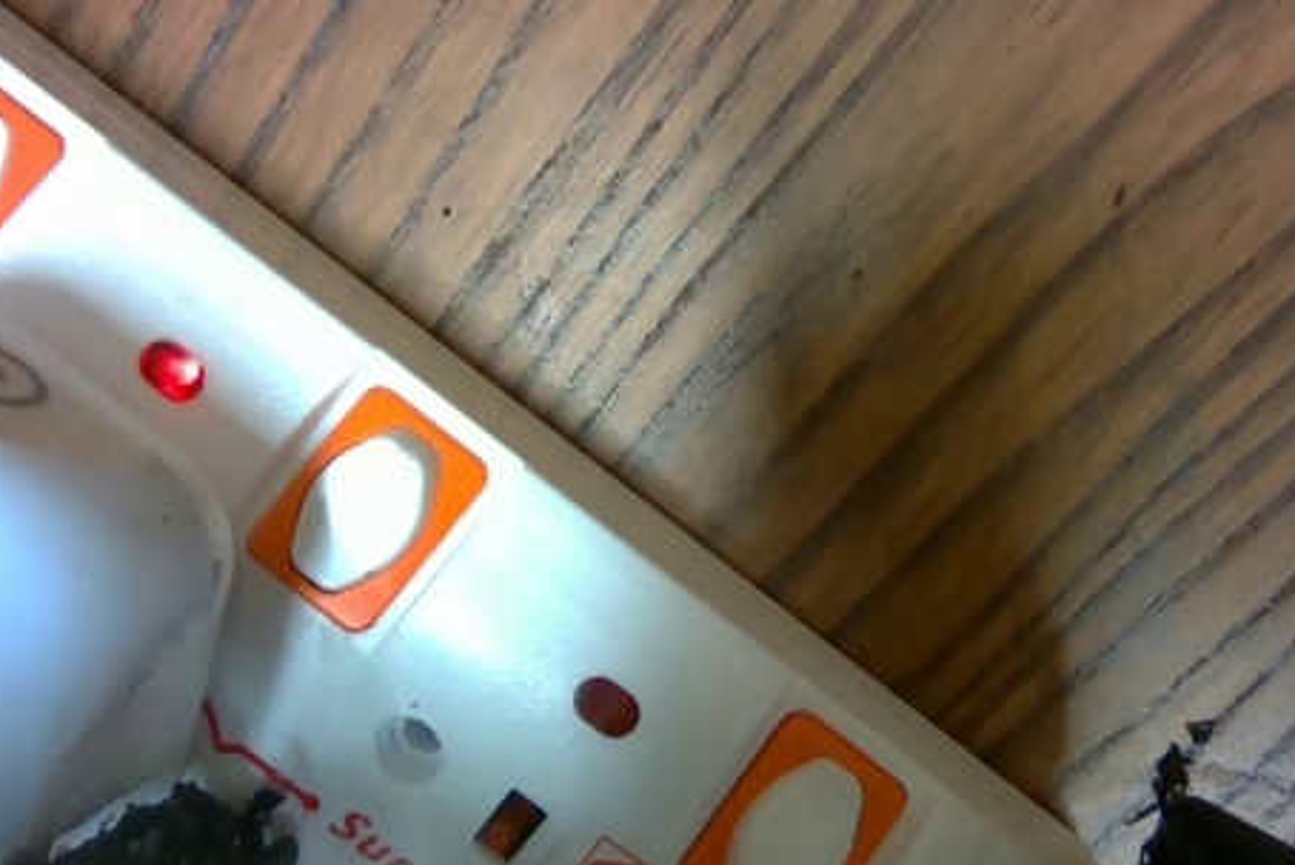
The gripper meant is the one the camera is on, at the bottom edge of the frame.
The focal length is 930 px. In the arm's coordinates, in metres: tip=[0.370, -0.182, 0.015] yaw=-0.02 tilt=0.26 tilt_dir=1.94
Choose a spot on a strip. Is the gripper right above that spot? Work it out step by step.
Strip: at (626, 658)
Spot straight below the gripper: (700, 849)
Error right in the picture ≈ -0.008 m
Error up in the picture ≈ 0.020 m
Picture right, in the arm's axes = (cos(yaw), sin(yaw)) = (cos(-0.02), sin(-0.02)) = (1.000, -0.020)
Picture up, in the arm's axes = (-sin(yaw), cos(yaw)) = (0.020, 1.000)
Move = error right · picture right + error up · picture up = -0.008 · (1.000, -0.020) + 0.020 · (0.020, 1.000) = (-0.008, 0.020) m
Goal = tip + move = (0.370, -0.182) + (-0.008, 0.020) = (0.362, -0.162) m
Distance to move = √((-0.008)² + 0.020²) = 0.022 m
Lined up (within 0.02 m)? 0.022 ≥ 0.02, so no
